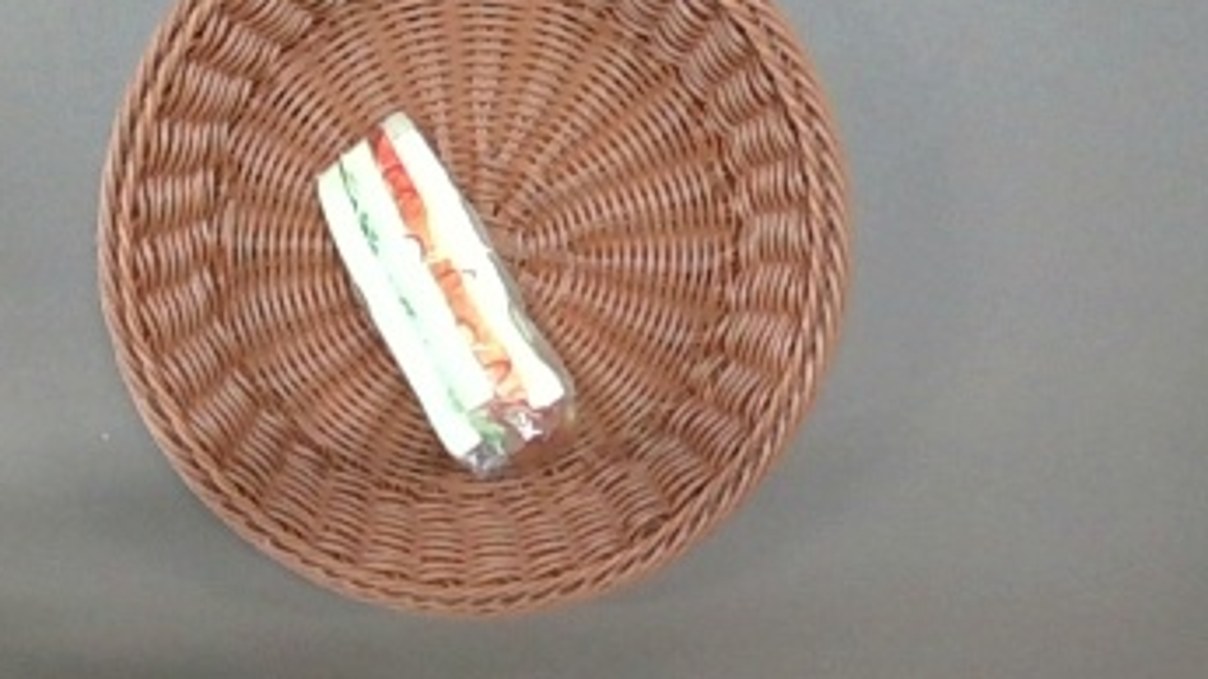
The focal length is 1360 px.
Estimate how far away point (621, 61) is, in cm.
55.4
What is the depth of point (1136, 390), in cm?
60.6
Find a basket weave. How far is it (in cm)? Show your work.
Location: (607, 82)
Edge pixels: (140, 66), (810, 401)
Apparent span = sqrt((810 - 140)**2 + (401 - 66)**2) = 749 px
True span ~ 29.1 cm
Distance = focal length * true span / apparent span = 1360 * 29.1 / 749 = 52.8 cm
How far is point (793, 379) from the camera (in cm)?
54.9
